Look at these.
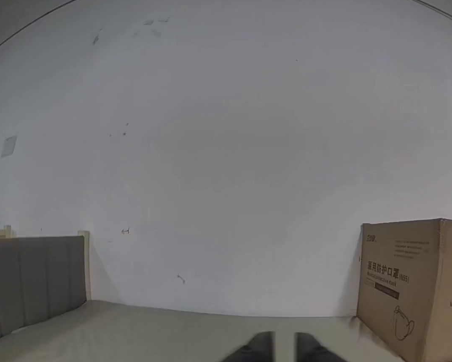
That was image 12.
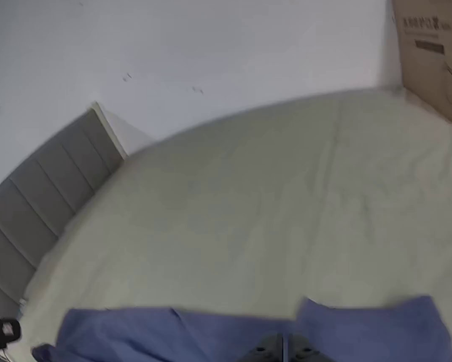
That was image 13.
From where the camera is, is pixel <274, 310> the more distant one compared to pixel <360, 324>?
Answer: yes
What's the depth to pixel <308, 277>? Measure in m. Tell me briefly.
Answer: Approximately 0.279 m.
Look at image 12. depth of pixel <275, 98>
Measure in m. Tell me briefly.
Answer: 1.279 m or so.
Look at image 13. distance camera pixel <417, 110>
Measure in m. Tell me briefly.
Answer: Estimated at 0.575 m.
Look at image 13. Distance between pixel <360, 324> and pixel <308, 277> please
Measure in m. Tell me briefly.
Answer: Estimated: 0.095 m.
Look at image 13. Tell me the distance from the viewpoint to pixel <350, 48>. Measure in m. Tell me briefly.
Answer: Estimated at 0.849 m.
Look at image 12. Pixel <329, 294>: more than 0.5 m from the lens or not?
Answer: yes
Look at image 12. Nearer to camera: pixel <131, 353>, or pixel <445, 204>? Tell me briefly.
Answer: pixel <131, 353>
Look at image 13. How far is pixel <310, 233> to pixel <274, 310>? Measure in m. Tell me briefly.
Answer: approx 0.134 m
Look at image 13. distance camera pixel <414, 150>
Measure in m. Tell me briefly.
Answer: 0.412 m.
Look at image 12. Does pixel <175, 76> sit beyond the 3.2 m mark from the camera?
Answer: no
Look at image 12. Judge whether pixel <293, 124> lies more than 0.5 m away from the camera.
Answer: yes
